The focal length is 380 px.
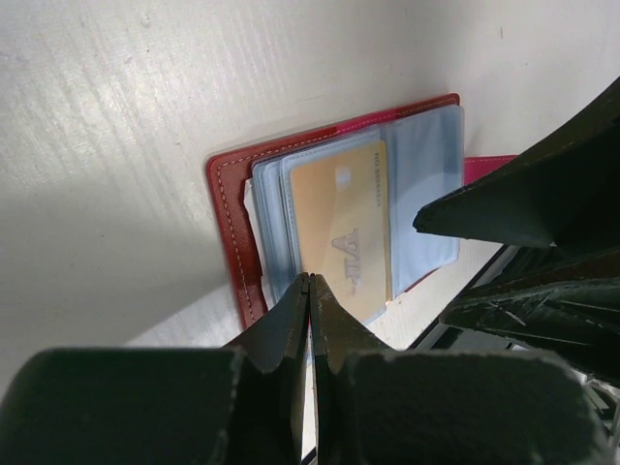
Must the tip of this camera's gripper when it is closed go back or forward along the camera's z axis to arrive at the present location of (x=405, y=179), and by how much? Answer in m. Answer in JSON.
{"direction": "forward", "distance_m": 0.034}

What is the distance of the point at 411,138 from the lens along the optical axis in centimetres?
18.1

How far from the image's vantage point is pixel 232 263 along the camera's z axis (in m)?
0.139

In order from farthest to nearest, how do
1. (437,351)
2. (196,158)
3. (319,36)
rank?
(319,36) → (196,158) → (437,351)

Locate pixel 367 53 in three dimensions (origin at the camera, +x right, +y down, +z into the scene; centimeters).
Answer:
(2.4, -8.0, 16.4)

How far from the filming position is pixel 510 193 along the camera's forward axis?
0.166 meters

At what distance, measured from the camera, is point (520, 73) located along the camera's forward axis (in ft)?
0.890

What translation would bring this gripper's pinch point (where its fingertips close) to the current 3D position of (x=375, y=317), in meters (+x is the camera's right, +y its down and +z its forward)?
(0.033, 0.023, 0.043)

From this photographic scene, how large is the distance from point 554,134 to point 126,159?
170mm

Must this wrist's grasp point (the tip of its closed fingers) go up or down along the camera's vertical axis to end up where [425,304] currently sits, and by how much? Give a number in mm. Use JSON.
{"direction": "down", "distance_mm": 27}

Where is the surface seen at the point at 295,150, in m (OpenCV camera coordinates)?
(-0.006, -0.033, 0.144)

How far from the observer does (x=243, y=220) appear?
5.39 inches

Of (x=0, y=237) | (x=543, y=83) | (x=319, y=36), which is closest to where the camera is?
(x=0, y=237)

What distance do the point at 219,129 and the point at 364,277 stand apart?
3.68 inches

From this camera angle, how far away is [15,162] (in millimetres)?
91

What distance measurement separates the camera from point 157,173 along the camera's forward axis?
4.53 inches

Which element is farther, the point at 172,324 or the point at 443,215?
the point at 443,215

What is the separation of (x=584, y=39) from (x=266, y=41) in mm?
359

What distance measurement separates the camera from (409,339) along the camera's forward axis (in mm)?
250

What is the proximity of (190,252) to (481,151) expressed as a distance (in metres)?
0.213

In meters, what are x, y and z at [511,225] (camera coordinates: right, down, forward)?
(0.093, -0.006, 0.177)

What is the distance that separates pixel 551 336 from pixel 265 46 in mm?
148

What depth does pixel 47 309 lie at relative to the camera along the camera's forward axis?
103 millimetres

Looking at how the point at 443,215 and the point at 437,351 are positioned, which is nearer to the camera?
the point at 437,351

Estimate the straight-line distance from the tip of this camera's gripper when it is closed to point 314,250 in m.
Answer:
0.013

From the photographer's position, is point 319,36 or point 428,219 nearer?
point 319,36

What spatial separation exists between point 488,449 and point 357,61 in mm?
161
